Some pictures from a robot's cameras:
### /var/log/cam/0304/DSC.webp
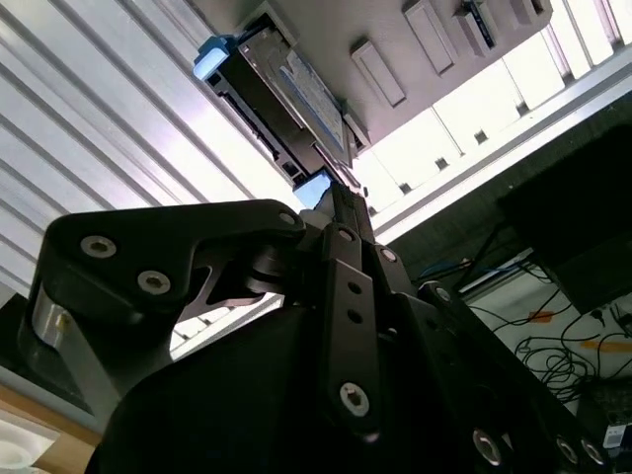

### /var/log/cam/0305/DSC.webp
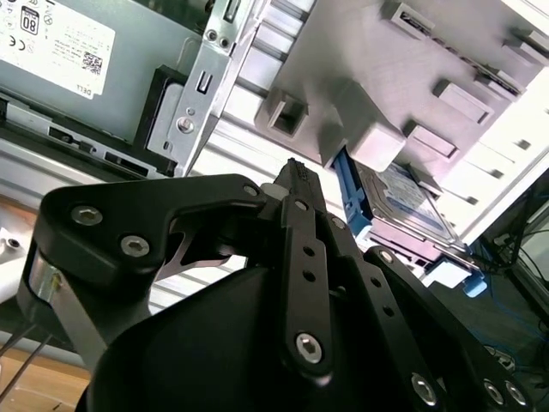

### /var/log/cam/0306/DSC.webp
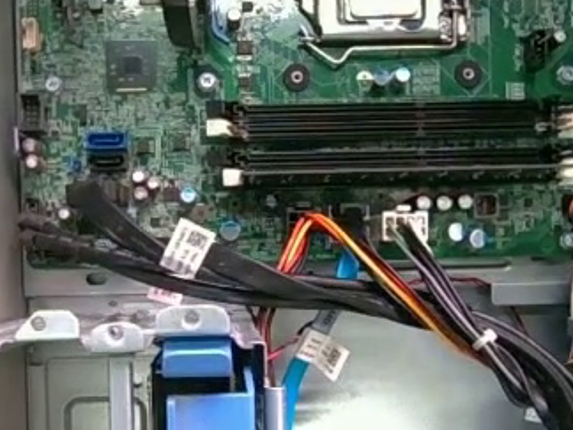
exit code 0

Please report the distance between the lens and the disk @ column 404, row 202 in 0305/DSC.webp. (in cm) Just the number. 28.2
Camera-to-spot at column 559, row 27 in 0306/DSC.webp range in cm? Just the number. 32.7
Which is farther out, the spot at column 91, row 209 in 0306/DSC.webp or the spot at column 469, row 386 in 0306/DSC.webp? spot at column 469, row 386 in 0306/DSC.webp
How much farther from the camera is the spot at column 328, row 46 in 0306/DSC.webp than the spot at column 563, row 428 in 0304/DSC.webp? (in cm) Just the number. 23.7
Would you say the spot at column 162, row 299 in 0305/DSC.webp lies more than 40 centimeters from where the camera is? yes
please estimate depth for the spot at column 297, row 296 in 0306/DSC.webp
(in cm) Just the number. 24.4
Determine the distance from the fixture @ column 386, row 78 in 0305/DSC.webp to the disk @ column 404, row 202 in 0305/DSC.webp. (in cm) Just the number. 12.8
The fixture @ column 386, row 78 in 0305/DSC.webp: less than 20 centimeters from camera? no
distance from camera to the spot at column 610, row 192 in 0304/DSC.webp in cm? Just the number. 107.0
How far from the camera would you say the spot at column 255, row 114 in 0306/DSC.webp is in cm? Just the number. 30.1
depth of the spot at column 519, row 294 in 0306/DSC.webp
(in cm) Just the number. 32.1
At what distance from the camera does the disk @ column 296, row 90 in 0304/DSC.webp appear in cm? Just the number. 21.4
